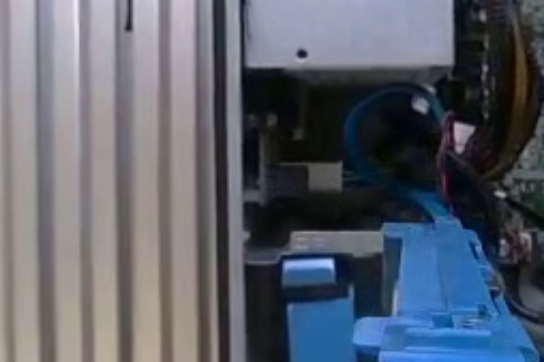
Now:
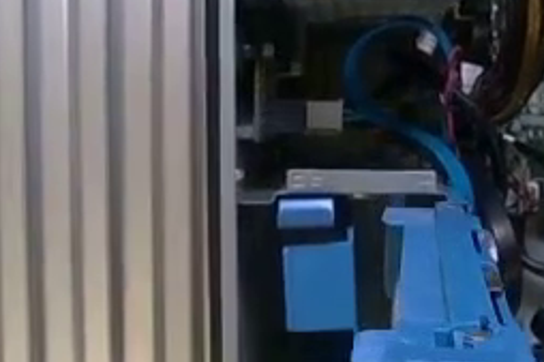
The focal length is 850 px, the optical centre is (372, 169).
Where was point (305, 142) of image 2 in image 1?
[307, 204]
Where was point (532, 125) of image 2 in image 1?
[524, 179]
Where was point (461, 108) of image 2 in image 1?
[454, 168]
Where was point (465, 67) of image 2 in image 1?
[458, 127]
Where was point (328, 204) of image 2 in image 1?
[330, 263]
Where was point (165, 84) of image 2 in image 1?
[173, 144]
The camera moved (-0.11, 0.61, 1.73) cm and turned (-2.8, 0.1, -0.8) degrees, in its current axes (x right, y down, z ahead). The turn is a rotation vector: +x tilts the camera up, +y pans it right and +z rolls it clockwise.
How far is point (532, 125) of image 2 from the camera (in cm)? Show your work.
Match in image 1: (524, 179)
Lens distortion: small
With the camera's turn undone = (524, 179) rotated by (2.8, -0.1, 0.8) degrees = (523, 140)
Disparity in y = 140 - 125 = 15 px
Pixels from centre = 140 - 169 = -29 px
Depth = (focal length × move down - pixels from centre × move ahead) / disparity = (850 × 0.61 - (-29) × 1.73) / 15 = (518.5 - (-50.17)) / 15 = 568.67 / 15 = 37.9 cm
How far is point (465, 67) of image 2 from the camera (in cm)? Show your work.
Match in image 1: (458, 127)
Lens distortion: small
With the camera's turn undone = (458, 127) rotated by (2.8, -0.1, 0.8) degrees = (458, 86)
Disparity in y = 86 - 67 = 19 px
Pixels from centre = 86 - 169 = -83 px
Depth = (focal length × move down - pixels from centre × move ahead) / disparity = (850 × 0.61 - (-83) × 1.73) / 19 = (518.5 - (-143.59)) / 19 = 662.09 / 19 = 34.8 cm
